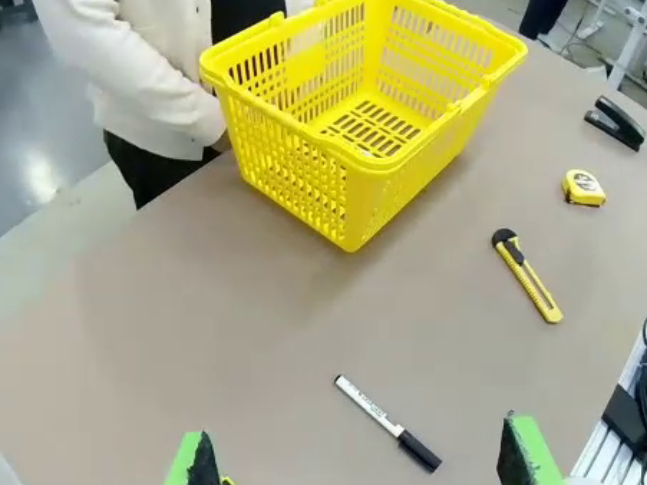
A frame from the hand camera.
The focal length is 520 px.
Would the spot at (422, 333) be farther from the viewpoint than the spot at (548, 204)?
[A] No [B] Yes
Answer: [A] No
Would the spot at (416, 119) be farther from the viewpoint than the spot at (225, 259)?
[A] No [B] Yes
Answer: [B] Yes
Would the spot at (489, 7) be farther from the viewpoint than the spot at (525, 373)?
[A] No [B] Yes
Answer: [B] Yes
